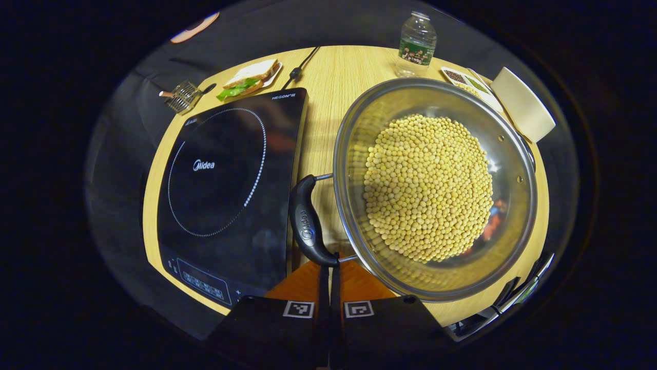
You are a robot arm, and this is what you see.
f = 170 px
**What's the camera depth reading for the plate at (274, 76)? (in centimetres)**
~23.8 centimetres

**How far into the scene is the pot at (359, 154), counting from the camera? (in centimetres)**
~15.6 centimetres

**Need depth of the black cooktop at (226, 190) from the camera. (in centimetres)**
~14.4 centimetres

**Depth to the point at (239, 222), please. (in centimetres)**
~13.3 centimetres

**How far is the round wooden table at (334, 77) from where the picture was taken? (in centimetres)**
~22.8 centimetres

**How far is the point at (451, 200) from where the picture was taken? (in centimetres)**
~14.4 centimetres

